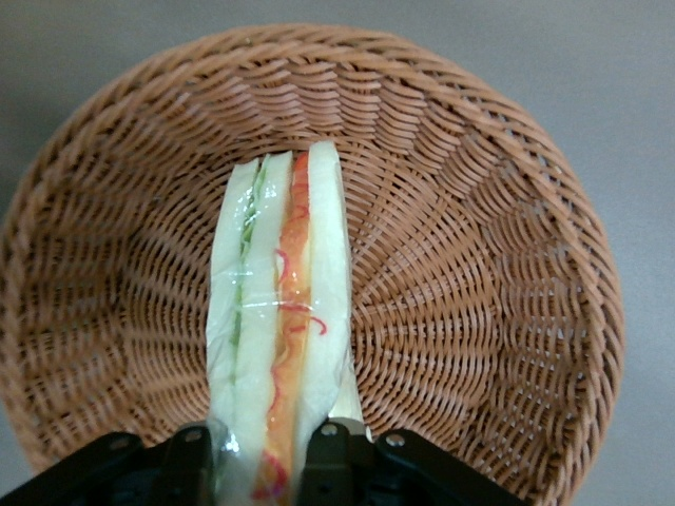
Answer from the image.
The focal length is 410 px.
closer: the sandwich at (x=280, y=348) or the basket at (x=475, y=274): The sandwich.
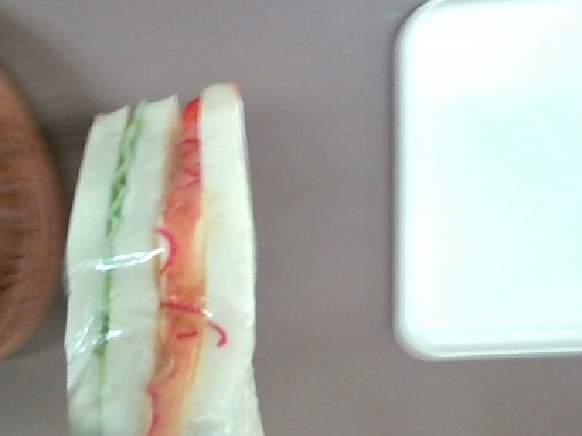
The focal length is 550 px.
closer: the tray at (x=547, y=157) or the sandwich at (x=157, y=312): The sandwich.
